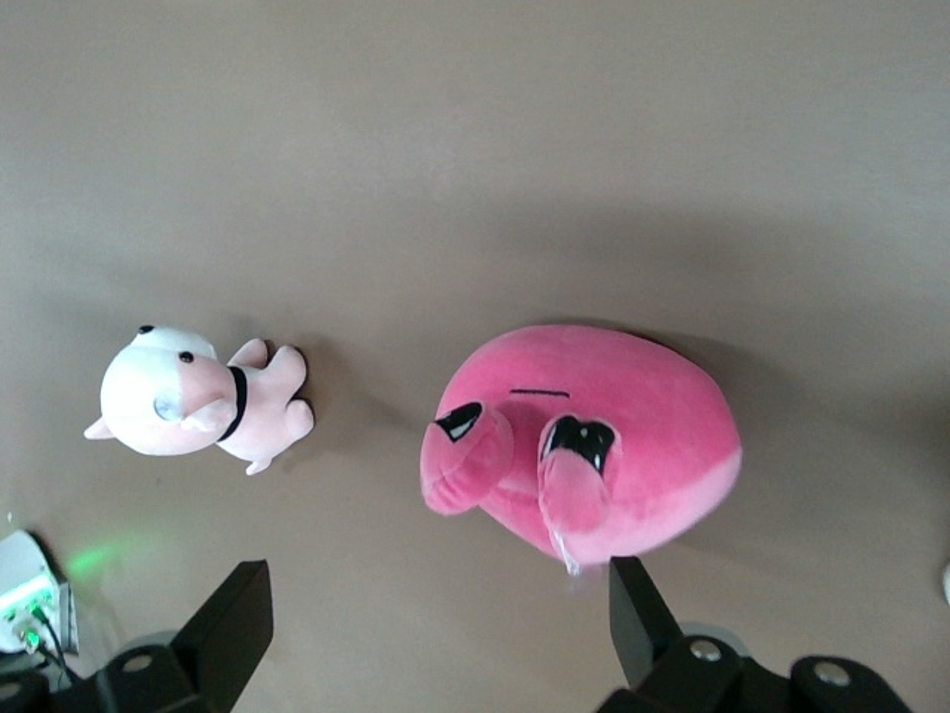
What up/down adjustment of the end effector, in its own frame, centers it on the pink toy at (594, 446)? Nudge it 10 mm up.
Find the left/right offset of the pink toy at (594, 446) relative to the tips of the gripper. For the pink toy at (594, 446): 64 mm to the right.
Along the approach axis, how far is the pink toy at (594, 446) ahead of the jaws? The pink toy at (594, 446): 95 mm.
